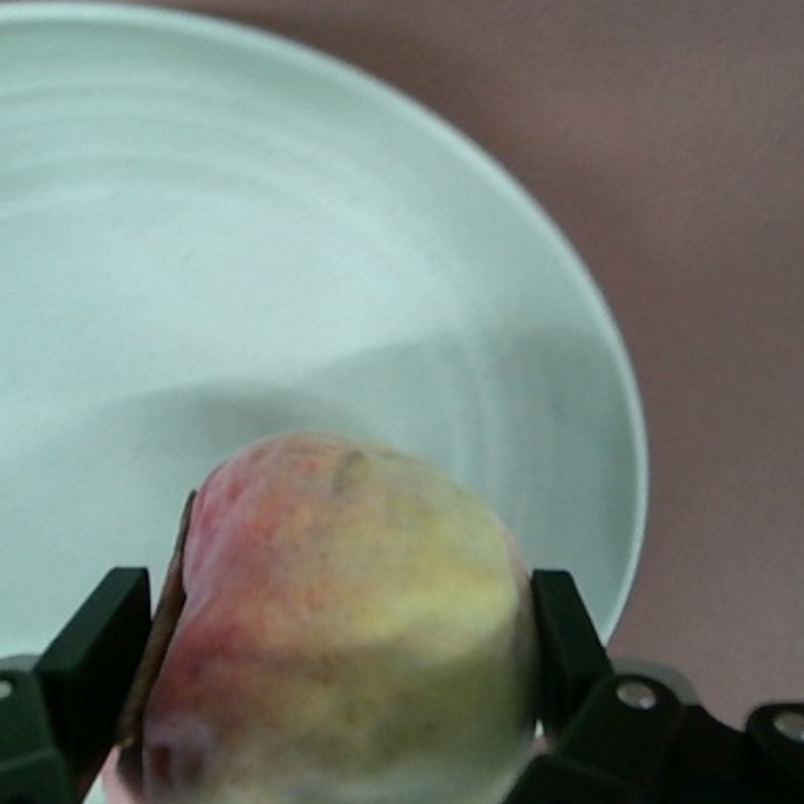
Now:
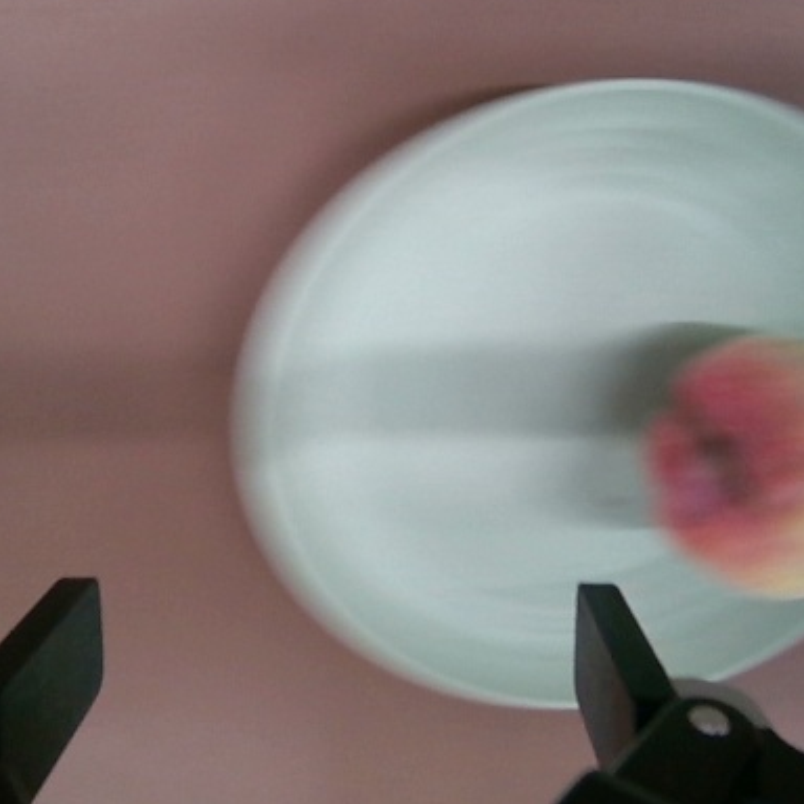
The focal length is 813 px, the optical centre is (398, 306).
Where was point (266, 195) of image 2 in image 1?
out of view
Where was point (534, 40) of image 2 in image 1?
out of view
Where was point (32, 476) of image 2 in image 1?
out of view
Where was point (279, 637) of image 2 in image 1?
out of view
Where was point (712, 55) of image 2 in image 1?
out of view
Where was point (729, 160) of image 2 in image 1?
[182, 121]
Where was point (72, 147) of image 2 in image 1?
out of view
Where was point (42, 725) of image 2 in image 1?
on the gripper
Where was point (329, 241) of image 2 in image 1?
out of view
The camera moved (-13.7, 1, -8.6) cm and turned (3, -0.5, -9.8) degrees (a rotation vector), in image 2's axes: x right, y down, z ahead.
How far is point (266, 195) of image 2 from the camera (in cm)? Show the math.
Same point in image 1: out of view, so can't triangulate
Depth: about 25.4 cm
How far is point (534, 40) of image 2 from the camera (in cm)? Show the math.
Same point in image 1: out of view, so can't triangulate
Depth: about 24.1 cm
